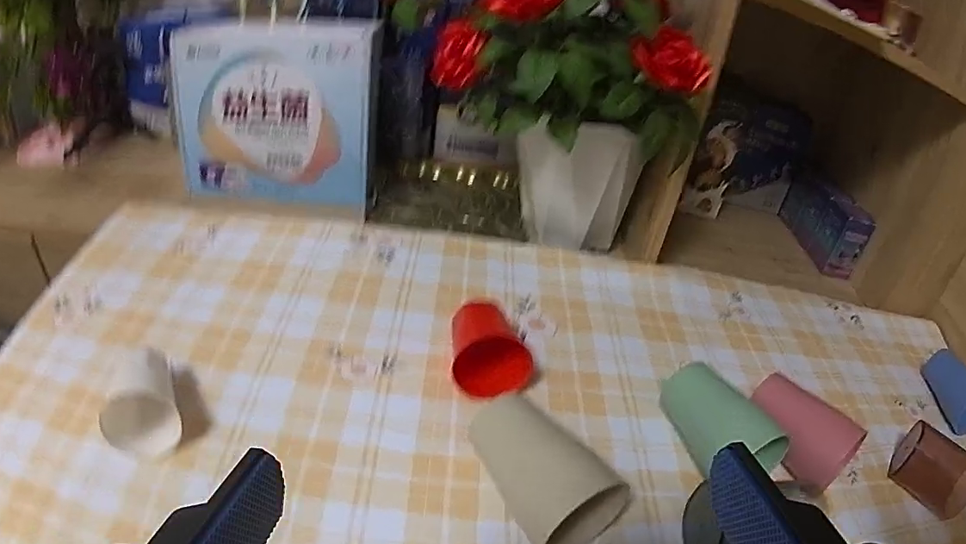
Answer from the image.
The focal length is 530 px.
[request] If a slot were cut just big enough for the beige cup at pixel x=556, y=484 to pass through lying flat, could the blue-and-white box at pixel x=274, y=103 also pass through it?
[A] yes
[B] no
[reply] B
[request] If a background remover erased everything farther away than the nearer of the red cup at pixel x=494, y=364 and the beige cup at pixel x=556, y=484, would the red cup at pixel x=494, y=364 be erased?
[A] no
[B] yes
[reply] B
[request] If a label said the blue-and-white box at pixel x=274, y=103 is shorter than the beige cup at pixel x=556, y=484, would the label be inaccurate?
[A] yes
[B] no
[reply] A
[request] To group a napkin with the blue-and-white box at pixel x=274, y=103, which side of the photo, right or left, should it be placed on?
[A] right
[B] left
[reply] B
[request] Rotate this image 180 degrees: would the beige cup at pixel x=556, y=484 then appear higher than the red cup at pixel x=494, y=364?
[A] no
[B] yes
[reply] B
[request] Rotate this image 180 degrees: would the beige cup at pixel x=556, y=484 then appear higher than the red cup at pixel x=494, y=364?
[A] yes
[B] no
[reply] A
